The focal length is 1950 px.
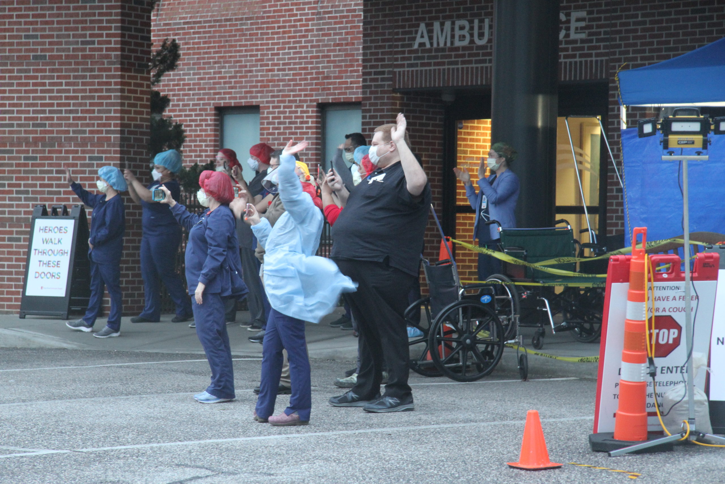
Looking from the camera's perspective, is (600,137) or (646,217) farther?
(600,137)

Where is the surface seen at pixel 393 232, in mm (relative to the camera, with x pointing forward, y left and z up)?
(13625, -218, 63)

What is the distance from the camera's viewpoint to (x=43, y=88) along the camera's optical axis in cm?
2577

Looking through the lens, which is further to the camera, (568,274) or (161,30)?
(161,30)

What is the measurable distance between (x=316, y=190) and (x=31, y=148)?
9.83 metres

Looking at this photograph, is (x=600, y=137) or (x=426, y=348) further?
(x=600, y=137)

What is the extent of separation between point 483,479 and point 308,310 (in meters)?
2.88

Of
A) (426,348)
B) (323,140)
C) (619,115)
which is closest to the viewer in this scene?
(426,348)

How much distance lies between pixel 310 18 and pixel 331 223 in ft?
60.2

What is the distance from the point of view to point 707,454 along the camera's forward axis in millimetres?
11328

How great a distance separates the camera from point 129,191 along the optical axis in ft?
78.6

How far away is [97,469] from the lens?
10437 mm

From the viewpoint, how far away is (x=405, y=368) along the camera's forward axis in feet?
45.2

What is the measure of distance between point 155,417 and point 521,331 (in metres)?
7.82

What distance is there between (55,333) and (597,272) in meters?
6.17

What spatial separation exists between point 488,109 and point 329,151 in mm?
6050

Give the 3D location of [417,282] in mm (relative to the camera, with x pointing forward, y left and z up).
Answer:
(19266, -546, -396)

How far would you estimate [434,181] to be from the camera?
91.4 feet

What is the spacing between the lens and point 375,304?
44.8 feet

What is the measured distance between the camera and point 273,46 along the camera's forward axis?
3412cm

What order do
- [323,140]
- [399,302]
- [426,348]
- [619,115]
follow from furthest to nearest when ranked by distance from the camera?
[323,140], [619,115], [426,348], [399,302]

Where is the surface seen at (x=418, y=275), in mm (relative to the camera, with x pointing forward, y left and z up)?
(14273, -406, -244)

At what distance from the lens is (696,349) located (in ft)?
39.4
